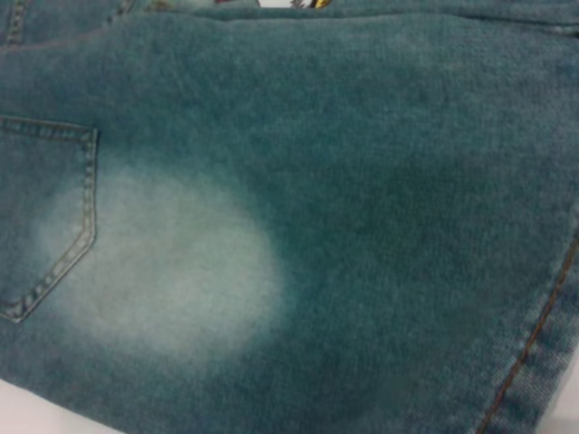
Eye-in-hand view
How far is the spot at [31, 299] from me, looking through this camera?
1) 310 mm
2) 187 mm
Answer:
1) 310 mm
what's the gap in depth from the spot at [450, 400] to the spot at [410, 104]
1) 32 mm
2) 57 mm
Answer:
1) 32 mm
What's the as-the-crow-flies distance from the spot at [492, 33] to the spot at [31, 299]?
1) 271 mm
2) 171 mm
3) 109 mm
4) 69 mm
Answer:
1) 271 mm
does the spot at [492, 33] sit further than 93 mm away from the lens
1) No
2) Yes
Answer:
2) Yes
